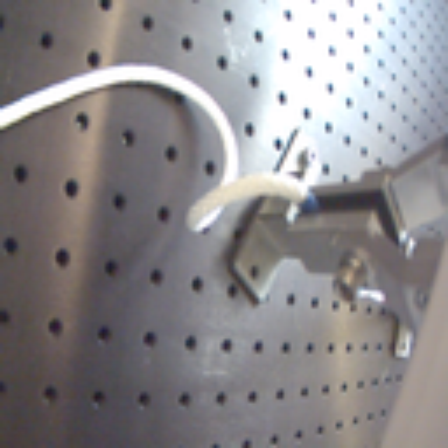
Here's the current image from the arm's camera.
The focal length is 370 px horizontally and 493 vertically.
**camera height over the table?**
175 mm

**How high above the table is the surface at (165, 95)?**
0 mm

